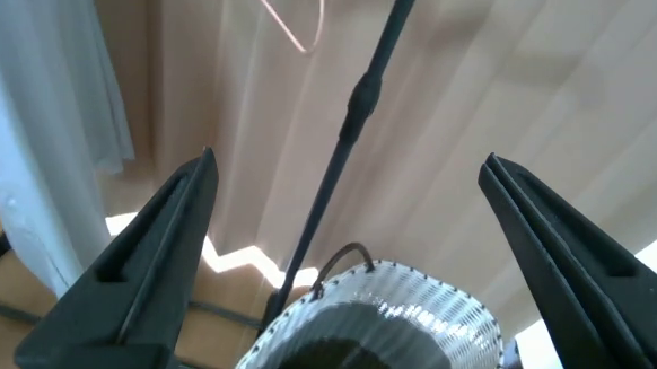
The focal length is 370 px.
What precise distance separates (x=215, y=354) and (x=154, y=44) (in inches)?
29.20

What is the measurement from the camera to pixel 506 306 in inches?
42.04

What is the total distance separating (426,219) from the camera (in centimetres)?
100.2

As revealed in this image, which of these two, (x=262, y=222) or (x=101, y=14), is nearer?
(x=101, y=14)

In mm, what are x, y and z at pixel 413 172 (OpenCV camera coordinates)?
(204, -29, 883)

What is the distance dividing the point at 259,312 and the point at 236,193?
13.62 inches

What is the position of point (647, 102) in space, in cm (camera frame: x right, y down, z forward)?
(61.6, -15.9, 70.5)

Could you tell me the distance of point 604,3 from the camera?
60.4cm

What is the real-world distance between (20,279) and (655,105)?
4.662 feet

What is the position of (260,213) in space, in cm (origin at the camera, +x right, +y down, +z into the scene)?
(-18.9, 8.1, 100.9)

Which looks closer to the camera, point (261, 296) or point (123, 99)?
point (123, 99)

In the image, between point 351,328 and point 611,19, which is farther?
point 351,328

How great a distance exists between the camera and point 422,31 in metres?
0.647

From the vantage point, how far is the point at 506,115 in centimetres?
76.5

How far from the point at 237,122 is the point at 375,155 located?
0.317 m

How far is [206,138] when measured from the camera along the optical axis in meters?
0.828

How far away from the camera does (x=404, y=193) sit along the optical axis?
0.935 m

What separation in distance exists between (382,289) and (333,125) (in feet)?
1.231

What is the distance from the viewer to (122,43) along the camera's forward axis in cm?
67.5

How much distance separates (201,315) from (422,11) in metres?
0.890

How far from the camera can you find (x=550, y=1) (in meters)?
0.606
